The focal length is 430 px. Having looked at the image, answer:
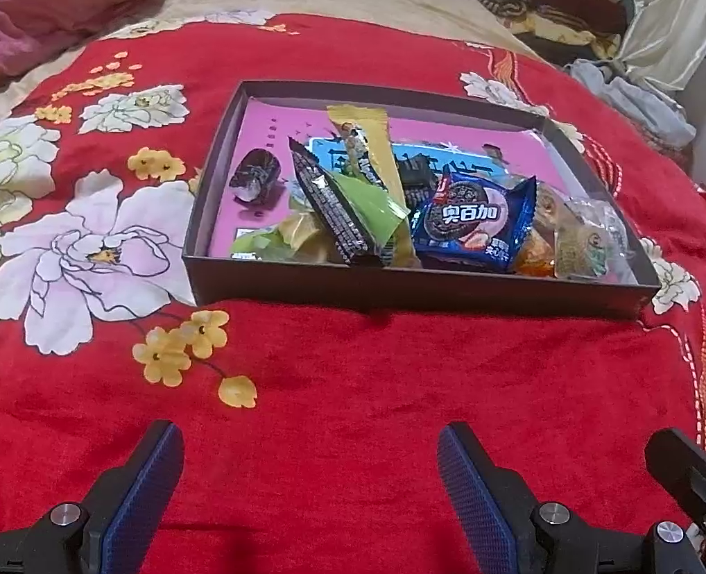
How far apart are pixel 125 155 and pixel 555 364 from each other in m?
0.32

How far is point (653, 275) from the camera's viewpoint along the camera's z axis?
0.25 metres

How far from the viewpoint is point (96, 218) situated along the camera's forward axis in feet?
0.84

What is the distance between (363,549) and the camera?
0.15m

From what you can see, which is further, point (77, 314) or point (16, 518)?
point (77, 314)

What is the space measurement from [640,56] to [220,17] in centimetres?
162.6

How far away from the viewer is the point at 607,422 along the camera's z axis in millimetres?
205

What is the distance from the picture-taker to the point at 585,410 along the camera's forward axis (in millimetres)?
210

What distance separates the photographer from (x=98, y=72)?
1.307ft

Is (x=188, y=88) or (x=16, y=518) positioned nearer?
(x=16, y=518)

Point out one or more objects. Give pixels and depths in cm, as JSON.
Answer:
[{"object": "shallow dark box", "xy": [414, 298], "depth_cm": 22.4}, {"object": "gold wrapper", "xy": [365, 138], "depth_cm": 23.9}, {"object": "blue cookie pack", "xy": [469, 221], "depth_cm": 23.6}, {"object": "red flowered blanket", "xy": [324, 395], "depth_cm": 19.6}, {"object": "dark candy", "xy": [254, 176], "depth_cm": 25.7}]

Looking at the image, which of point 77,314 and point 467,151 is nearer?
point 77,314

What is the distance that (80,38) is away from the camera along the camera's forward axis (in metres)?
0.57

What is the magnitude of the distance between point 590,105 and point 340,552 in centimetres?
64.8

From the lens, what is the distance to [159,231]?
24.8 centimetres

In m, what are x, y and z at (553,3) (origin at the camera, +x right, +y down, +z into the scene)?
(0.855, -1.176, 1.348)

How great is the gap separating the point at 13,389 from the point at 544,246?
31.2cm

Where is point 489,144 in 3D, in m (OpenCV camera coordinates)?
(0.129, -0.134, 0.372)
